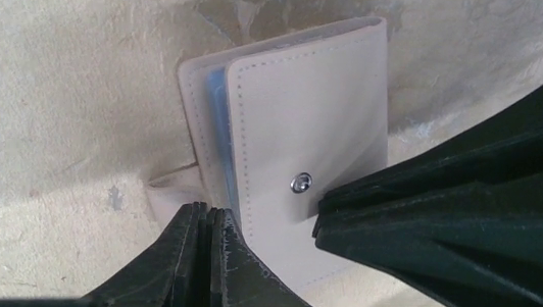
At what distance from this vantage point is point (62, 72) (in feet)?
0.457

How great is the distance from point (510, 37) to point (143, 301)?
0.703ft

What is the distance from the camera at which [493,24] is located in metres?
0.210

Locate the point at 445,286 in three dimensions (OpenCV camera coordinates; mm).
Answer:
(59, 45, 158)

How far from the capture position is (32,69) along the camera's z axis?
0.135 meters

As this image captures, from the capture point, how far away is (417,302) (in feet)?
0.887

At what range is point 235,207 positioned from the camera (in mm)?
162

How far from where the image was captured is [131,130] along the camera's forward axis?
0.156 m

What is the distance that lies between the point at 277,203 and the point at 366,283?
0.106m

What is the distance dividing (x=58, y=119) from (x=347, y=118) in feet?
0.338

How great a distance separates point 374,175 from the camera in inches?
6.46

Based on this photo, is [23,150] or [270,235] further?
[270,235]

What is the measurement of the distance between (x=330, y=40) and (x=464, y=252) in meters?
0.080

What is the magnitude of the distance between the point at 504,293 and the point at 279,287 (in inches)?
4.18

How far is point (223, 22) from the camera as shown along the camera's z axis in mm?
156

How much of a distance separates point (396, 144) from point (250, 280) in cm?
14.8

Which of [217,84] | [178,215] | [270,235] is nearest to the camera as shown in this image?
[178,215]

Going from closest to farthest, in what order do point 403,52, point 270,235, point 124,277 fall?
point 124,277 → point 270,235 → point 403,52

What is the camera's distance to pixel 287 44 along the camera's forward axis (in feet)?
0.501

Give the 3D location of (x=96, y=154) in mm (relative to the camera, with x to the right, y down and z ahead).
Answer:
(-64, 0, 155)

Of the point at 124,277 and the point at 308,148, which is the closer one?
the point at 124,277

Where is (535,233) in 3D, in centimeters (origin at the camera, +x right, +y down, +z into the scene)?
(7.3, 2.2, 13.0)
